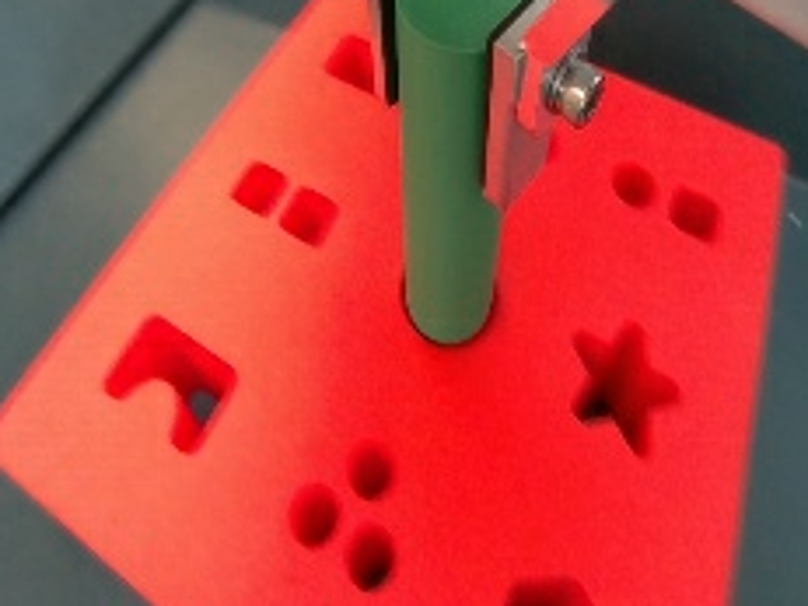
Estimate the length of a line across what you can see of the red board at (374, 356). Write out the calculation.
Real size ≈ 23.1 cm
Edge pixels: (117, 257), (743, 499)
Size in pixels = √((743 − 117)² + (499 − 257)²) = 671 px
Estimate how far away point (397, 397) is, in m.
0.185
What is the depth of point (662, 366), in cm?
18.9
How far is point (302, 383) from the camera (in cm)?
18.7
